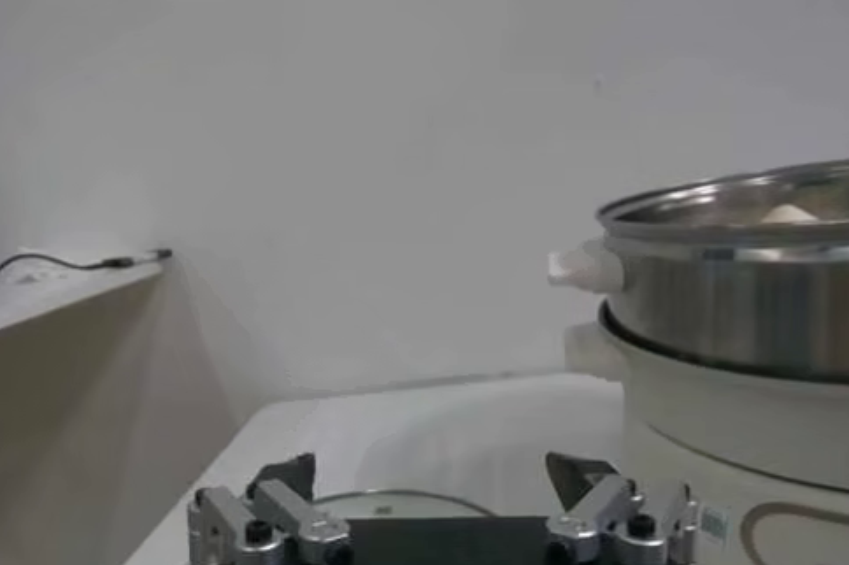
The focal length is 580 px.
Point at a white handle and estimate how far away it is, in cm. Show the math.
Location: (585, 267)
Edge pixels: (549, 265), (621, 265)
Span in the image = 621 - 549 = 72 px
Physical span ≈ 4.7 cm
Depth = focal length * physical span / span in the image = 580 * 4.7 / 72 = 37.9 cm
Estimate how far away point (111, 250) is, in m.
0.730
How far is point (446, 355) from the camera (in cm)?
71.5
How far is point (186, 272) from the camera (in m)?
0.726
